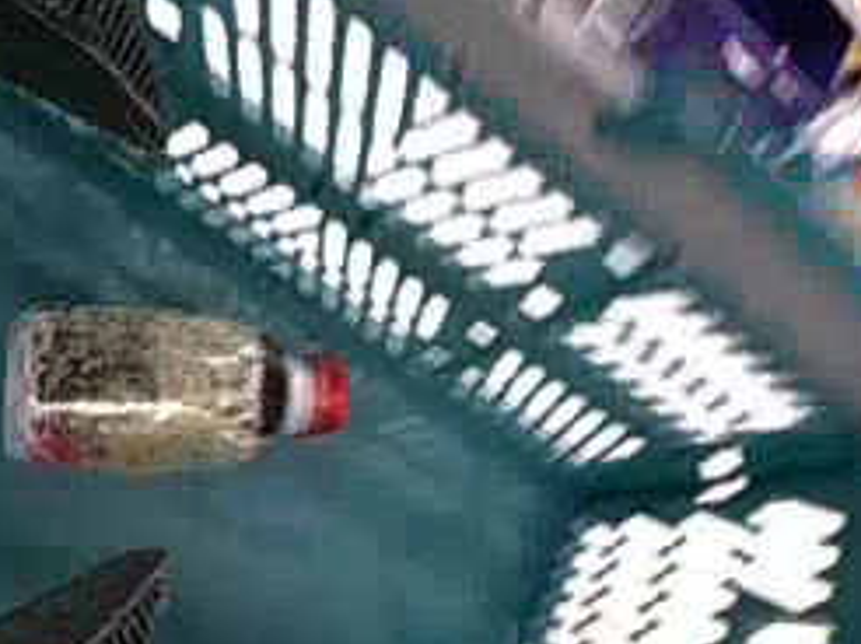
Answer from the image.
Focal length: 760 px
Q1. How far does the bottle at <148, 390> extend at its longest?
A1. 0.132 m.

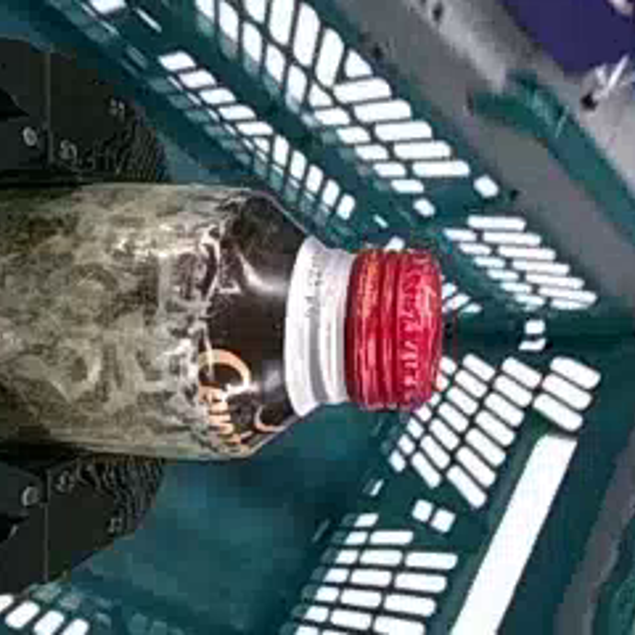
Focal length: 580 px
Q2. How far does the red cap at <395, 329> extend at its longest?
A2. 0.038 m.

